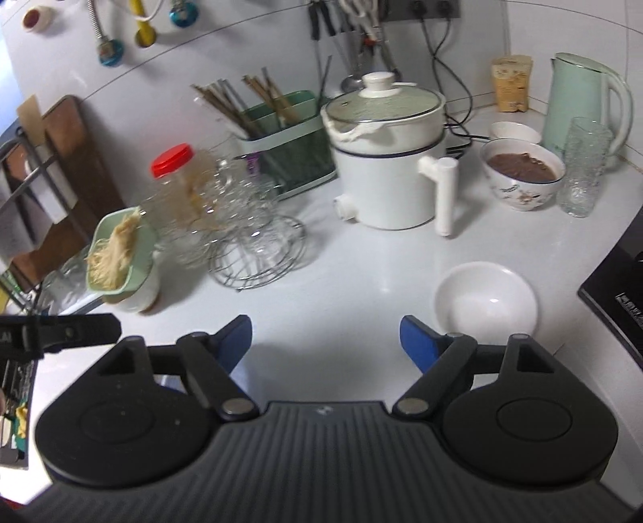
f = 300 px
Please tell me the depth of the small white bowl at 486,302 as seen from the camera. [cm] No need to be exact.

31 cm

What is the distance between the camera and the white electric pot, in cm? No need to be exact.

35 cm

